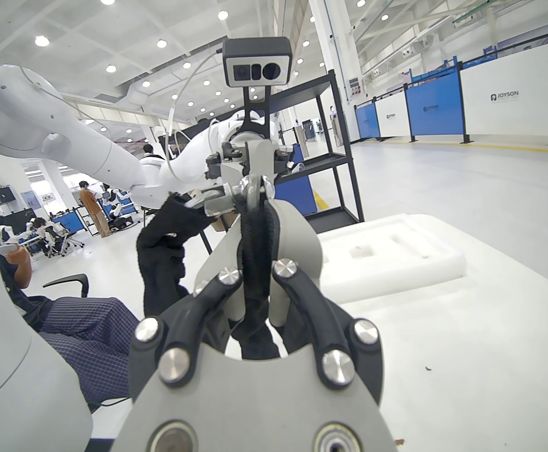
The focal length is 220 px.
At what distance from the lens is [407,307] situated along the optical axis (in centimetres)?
35.9

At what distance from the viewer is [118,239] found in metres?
4.357

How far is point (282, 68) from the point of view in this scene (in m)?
0.207

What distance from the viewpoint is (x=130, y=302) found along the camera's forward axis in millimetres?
2014

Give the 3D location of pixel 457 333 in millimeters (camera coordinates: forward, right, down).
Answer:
(296, 249, 146)

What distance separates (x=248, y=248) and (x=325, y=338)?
0.177ft

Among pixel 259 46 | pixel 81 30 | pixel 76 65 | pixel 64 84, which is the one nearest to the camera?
pixel 259 46

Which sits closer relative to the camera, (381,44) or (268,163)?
(268,163)

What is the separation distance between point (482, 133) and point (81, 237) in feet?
28.139

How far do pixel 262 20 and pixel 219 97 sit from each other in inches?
85.08

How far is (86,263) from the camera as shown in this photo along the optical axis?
3438 mm

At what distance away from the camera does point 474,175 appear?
2117 millimetres

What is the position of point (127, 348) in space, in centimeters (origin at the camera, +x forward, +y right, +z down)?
(83.1, -58.7, 48.8)

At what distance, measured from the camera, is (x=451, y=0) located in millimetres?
3908

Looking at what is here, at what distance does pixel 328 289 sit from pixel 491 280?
267 millimetres

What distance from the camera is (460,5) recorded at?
3.726 meters

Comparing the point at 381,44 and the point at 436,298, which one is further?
the point at 381,44
